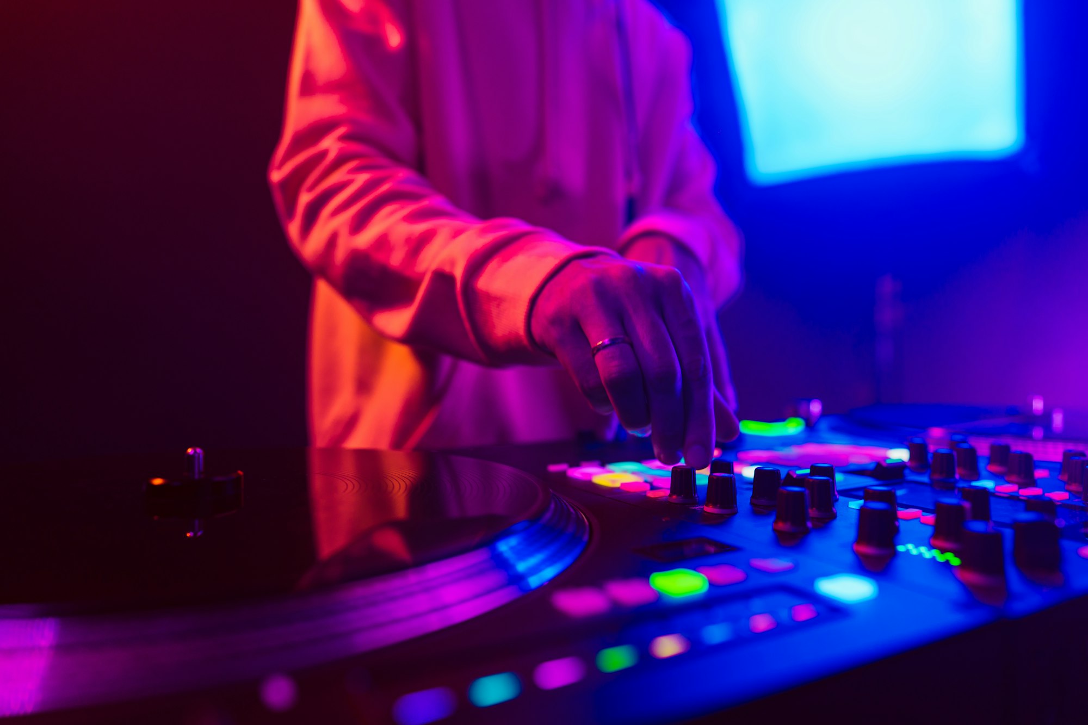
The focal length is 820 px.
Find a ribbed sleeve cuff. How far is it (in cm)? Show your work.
Position in the image: (517, 295)
Edge pixels: (484, 358), (549, 237)
Size in the image = √((549 − 484)² + (358 − 237)²) = 137 px
True size ≈ 9.1 cm
Distance from the camera = focal length × true size ÷ size in the image = 820 × 9.1 ÷ 137 = 54.5 cm
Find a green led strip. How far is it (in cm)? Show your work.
Position in the image: (772, 427)
Edge pixels: (741, 428), (804, 426)
Size in the image = √((804 − 741)² + (428 − 426)²) = 63 px
True size ≈ 6.0 cm
Distance from the camera = focal length × true size ÷ size in the image = 820 × 6.0 ÷ 63 = 78.1 cm
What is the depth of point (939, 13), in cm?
109.4
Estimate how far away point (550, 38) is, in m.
0.896
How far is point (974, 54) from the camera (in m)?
1.084
